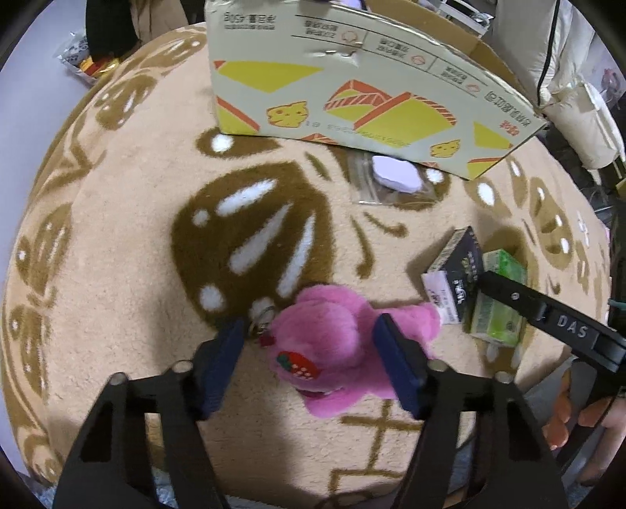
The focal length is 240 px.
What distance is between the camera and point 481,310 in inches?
6.08

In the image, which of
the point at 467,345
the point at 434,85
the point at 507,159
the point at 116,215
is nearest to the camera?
the point at 434,85

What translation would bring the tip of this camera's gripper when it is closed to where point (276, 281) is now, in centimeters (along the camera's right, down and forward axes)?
(-2.0, -1.9, 1.6)

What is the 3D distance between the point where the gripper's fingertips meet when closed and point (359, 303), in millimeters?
29

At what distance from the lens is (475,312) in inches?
6.35

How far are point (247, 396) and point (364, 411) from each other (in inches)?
3.09

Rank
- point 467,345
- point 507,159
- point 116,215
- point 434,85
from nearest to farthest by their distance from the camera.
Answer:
point 434,85
point 116,215
point 467,345
point 507,159

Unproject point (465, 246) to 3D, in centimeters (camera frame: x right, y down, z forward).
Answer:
(11.3, -0.7, 14.9)

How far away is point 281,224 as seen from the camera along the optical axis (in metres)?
0.156

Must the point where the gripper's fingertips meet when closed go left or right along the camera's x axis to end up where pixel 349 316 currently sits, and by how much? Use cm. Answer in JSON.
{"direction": "right", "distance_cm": 2.0}

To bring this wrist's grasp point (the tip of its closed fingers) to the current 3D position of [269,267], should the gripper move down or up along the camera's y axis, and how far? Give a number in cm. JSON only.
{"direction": "up", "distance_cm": 2.8}

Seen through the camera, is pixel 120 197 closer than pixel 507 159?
Yes

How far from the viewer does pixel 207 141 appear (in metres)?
0.159

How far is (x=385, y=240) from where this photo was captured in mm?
168

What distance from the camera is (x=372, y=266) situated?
0.161 metres

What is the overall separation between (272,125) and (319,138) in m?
0.037

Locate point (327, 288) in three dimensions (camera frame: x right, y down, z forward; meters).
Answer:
(0.010, 0.018, 0.135)

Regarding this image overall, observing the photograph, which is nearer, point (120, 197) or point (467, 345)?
point (120, 197)

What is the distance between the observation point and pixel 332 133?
16.1cm

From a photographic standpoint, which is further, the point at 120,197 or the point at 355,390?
the point at 120,197

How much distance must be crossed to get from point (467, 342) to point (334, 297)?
0.133 metres

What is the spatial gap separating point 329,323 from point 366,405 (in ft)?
0.266

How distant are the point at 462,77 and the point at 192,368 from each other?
194mm

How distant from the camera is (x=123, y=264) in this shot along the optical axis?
12.8cm

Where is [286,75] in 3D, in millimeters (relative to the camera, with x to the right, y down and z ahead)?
(-13, -103, 109)

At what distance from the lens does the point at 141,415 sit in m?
0.055

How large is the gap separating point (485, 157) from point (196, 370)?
249mm
